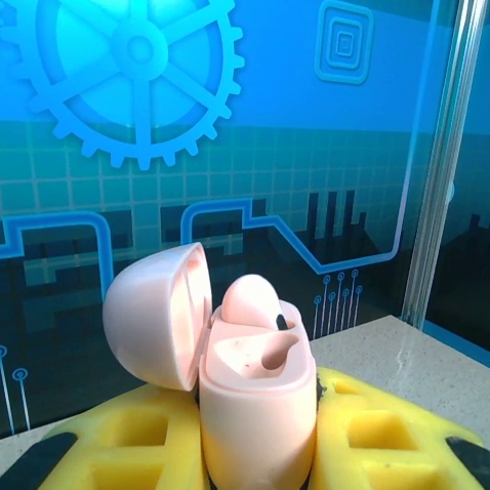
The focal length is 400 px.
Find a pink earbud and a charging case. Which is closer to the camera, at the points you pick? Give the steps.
Pink earbud: at (252, 301), depth: about 8.4 cm
Charging case: at (256, 411), depth: about 5.8 cm
Depths: 5.8 < 8.4
Closer to the camera: charging case
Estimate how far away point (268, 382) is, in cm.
6.0
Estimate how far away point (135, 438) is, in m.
0.07
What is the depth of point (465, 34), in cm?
73.5
